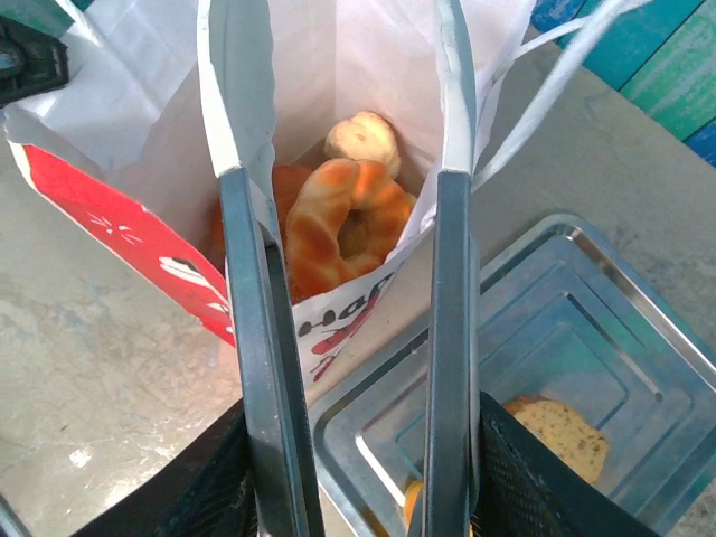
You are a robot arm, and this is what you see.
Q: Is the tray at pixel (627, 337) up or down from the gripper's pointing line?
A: down
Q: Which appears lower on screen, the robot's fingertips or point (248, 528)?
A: point (248, 528)
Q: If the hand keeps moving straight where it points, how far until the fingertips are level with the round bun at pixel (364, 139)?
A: 27.2cm
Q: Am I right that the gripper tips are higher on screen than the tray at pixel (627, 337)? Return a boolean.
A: false
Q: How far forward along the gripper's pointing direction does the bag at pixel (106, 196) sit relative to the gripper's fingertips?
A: 6.8cm
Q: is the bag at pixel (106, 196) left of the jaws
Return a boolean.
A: true
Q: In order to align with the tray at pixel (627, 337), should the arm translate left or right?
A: right
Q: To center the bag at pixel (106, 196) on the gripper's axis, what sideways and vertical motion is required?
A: left: 8.6cm / up: 2.7cm
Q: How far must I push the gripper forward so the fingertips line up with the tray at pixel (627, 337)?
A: 26.8cm
